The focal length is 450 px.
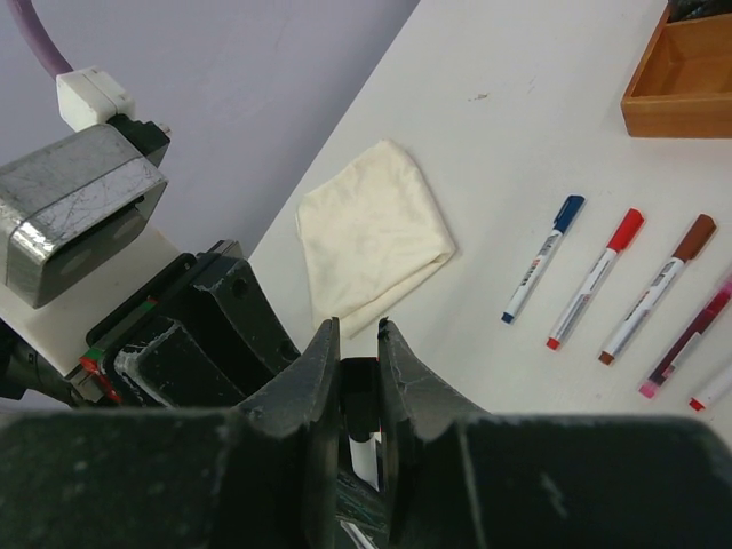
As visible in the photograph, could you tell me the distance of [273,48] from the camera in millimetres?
711

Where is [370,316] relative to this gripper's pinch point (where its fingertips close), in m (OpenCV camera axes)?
(0.007, 0.029, 0.363)

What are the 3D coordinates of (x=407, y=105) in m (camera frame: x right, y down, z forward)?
(0.062, -0.254, 0.664)

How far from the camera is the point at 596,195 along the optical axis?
418 mm

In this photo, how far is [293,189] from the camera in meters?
0.82

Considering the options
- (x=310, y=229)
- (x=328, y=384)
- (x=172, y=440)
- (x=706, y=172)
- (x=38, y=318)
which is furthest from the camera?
(x=310, y=229)

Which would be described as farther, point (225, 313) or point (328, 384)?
point (225, 313)

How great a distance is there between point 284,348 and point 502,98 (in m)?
0.49

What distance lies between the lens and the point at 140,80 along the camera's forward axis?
61.5cm

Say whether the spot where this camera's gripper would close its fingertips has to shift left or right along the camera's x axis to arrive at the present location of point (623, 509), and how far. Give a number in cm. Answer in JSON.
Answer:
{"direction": "right", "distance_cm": 1.9}

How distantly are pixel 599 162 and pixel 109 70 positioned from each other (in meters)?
0.61

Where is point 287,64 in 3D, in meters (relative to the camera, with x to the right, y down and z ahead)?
(-0.129, -0.349, 0.734)

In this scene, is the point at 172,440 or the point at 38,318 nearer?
the point at 172,440

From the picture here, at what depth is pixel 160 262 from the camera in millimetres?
164

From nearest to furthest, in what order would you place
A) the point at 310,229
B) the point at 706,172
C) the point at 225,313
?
1. the point at 225,313
2. the point at 706,172
3. the point at 310,229

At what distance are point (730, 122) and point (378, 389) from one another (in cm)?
40.3

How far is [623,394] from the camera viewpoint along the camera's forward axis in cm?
33.3

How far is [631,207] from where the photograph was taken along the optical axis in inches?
15.48

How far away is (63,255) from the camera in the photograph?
0.11 m

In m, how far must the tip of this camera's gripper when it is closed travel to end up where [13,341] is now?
0.15

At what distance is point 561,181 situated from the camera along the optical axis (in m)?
0.45

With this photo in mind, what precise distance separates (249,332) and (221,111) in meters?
0.63

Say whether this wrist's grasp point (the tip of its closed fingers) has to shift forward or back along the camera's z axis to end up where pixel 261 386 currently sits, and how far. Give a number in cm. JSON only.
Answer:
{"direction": "forward", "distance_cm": 2.6}

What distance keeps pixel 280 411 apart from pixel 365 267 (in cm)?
46.8

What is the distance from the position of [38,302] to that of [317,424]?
0.340ft

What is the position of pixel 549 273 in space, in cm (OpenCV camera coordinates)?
(17.0, -0.2, 41.2)

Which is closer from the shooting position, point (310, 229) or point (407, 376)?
point (407, 376)
